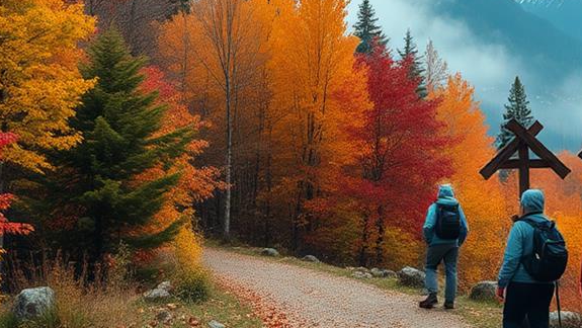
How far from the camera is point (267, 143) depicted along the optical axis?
25.5 metres

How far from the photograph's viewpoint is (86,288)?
38.2 ft

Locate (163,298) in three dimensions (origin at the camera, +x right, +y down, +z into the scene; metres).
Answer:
(-2.58, 2.70, 11.53)

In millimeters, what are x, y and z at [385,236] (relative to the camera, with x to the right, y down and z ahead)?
(3696, 2817, 22278)

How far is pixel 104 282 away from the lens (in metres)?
12.2

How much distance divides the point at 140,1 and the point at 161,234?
56.5 feet

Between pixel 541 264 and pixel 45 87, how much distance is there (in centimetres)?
1077

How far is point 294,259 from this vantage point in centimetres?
1953

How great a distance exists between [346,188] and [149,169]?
946 cm

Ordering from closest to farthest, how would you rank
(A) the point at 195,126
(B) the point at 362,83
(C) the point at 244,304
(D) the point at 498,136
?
(C) the point at 244,304 → (A) the point at 195,126 → (B) the point at 362,83 → (D) the point at 498,136

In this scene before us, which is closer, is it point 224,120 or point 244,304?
point 244,304

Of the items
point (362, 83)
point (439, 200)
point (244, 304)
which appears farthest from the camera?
point (362, 83)

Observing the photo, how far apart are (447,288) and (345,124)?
12.7 m

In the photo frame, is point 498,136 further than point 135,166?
Yes

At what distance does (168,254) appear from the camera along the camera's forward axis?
1436 cm

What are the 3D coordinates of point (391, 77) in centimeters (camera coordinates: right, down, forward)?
(391, -339, 2179)

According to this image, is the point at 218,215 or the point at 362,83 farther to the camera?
the point at 218,215

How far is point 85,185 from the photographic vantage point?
13378mm

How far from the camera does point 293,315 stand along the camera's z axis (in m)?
10.7

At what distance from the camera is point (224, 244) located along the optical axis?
76.9 ft

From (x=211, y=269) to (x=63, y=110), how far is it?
5490 mm

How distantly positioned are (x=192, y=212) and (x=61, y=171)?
4.02m

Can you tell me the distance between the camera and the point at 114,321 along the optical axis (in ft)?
24.2
